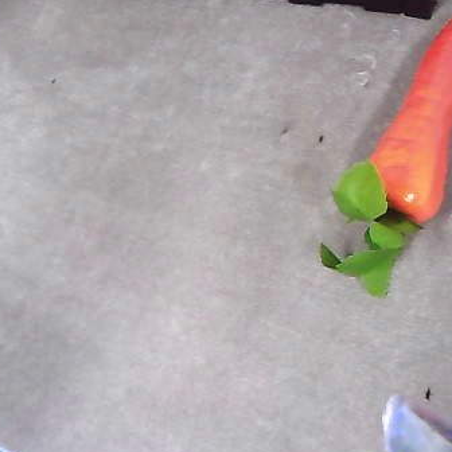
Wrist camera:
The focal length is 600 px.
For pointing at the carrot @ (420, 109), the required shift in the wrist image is up.
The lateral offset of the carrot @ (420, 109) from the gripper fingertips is 129 mm to the right.
